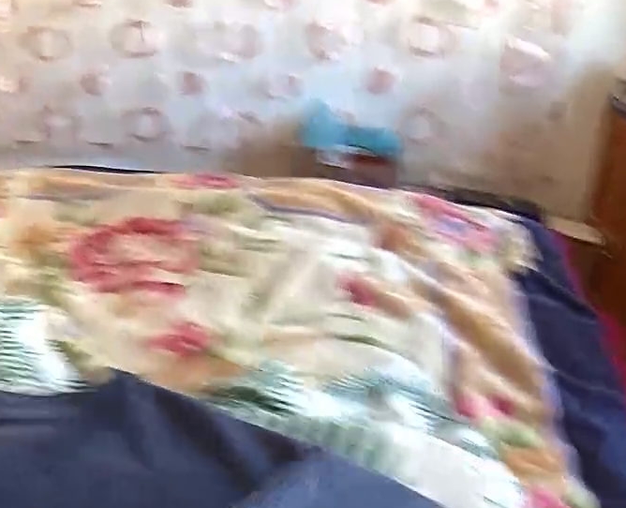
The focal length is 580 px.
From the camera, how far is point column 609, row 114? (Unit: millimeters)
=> I'd estimate 1792 mm.
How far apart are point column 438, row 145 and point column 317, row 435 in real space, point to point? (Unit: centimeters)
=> About 173 cm, straight-line.
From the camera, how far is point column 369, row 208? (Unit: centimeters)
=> It's about 123 cm away.
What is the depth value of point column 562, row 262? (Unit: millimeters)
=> Somewhere near 1201 mm.
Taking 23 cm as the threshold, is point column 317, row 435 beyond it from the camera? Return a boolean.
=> true
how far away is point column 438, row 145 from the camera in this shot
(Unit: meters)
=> It's roughly 1.93 m from the lens.
